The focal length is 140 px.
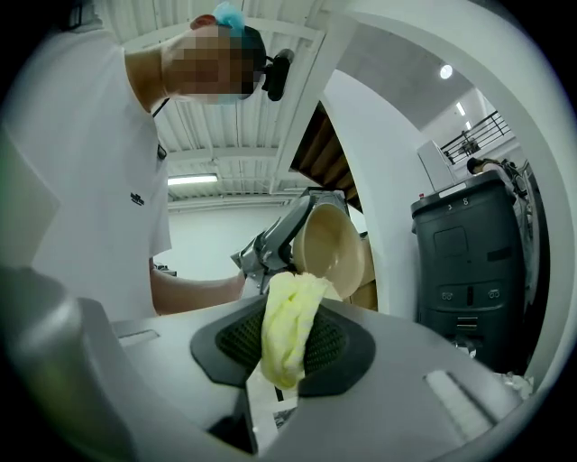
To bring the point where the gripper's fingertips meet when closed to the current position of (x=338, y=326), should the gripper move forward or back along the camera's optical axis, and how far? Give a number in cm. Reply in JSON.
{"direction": "back", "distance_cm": 4.7}

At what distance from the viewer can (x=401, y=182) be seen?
893 mm

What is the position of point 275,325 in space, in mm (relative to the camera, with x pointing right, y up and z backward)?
(-9, -66, -80)

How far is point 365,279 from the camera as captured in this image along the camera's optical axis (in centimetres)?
72.9

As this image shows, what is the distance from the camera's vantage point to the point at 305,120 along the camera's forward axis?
4.612 ft

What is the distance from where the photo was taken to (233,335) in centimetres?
6.0

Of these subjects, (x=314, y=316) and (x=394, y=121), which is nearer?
(x=314, y=316)

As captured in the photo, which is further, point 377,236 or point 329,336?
point 377,236

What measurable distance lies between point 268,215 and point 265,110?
2.695m

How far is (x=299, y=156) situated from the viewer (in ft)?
7.636

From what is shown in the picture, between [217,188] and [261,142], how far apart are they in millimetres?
1818

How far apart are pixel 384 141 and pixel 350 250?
1.441m

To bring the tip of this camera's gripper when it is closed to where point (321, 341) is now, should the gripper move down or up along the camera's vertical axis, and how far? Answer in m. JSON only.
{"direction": "down", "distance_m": 0.019}

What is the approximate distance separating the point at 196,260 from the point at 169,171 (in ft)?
7.190

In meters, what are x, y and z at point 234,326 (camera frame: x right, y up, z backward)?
(-0.028, -0.052, -0.060)

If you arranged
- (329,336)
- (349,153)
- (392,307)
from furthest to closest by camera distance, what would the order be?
1. (349,153)
2. (392,307)
3. (329,336)

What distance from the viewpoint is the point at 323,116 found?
144.5 cm

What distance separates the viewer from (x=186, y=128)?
1.372 meters

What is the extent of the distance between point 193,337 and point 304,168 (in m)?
2.812

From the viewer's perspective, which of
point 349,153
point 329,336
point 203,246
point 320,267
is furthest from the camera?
point 203,246

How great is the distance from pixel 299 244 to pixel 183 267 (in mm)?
4027

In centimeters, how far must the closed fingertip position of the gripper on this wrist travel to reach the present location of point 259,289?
4.9

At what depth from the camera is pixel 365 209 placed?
0.801m

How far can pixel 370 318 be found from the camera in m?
0.060

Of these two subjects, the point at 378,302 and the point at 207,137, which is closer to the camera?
the point at 378,302

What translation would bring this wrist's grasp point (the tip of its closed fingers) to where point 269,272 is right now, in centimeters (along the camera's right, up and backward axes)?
(-1.6, -0.2, -5.7)

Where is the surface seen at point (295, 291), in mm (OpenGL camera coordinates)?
(5, -46, -94)
